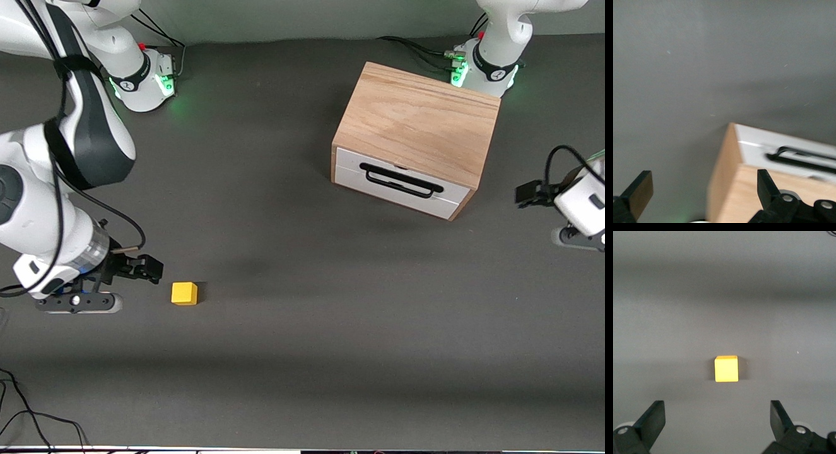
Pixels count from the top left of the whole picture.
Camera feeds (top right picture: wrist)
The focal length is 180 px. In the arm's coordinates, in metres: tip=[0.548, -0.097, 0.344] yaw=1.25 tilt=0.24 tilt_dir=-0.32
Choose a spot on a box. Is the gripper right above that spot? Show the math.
Box: pixel (727, 186)
Where the gripper would land: (712, 96)
Gap right in the picture ≈ 0.030 m
Gap up in the picture ≈ -0.157 m
Picture right, in the arm's axes = (cos(yaw), sin(yaw)) = (cos(1.25), sin(1.25)) = (0.315, 0.949)
Picture up, in the arm's axes = (-sin(yaw), cos(yaw)) = (-0.949, 0.315)
Move = gap right · picture right + gap up · picture up = 0.030 · (0.315, 0.949) + (-0.157) · (-0.949, 0.315) = (0.158, -0.021) m
Target = tip + move = (0.548, -0.097) + (0.158, -0.021) = (0.706, -0.118) m
Length of the move = √(0.158² + (-0.021)²) = 0.159 m
Lined up (within 0.02 m)? 0.159 ≥ 0.02, so no
